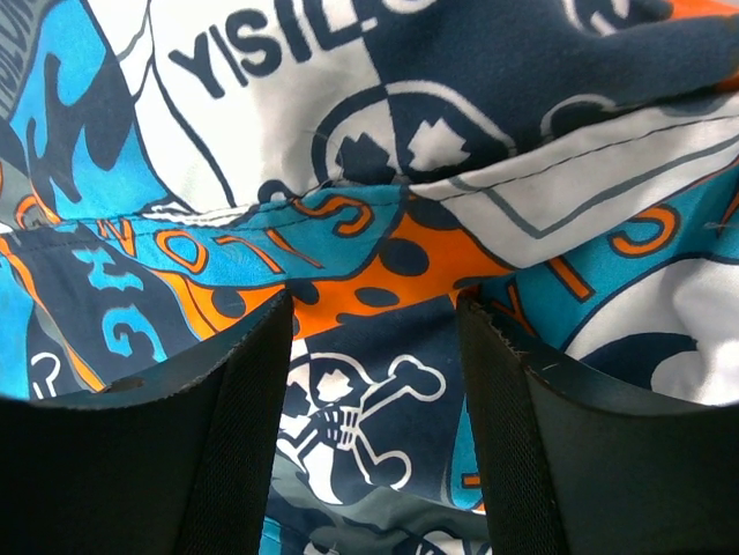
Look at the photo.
depth order point 201,249 vs point 613,190 - farther: point 201,249
range to point 248,24 (centimeters): 11.0
point 150,194 to point 245,468 depth separation (centimeters): 4.9
distance from point 201,249 to point 248,24 (centimeters): 6.8
range to point 637,227 (centimeters): 10.9
sensor-to-point 522,119 distance (centimeters): 10.0
